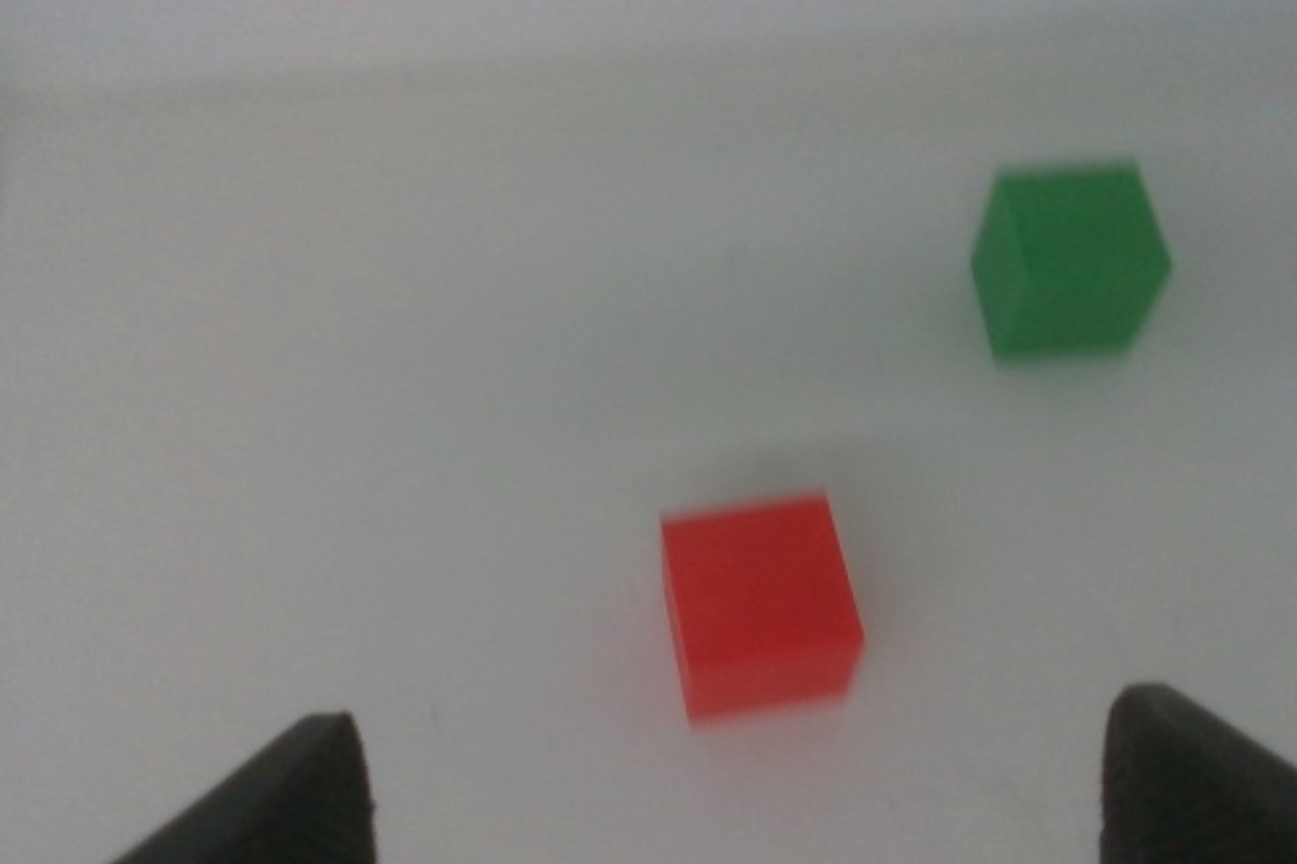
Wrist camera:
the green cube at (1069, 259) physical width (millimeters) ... 73
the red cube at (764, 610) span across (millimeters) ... 52
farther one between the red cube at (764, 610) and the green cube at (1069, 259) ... green cube
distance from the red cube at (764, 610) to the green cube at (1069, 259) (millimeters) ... 170
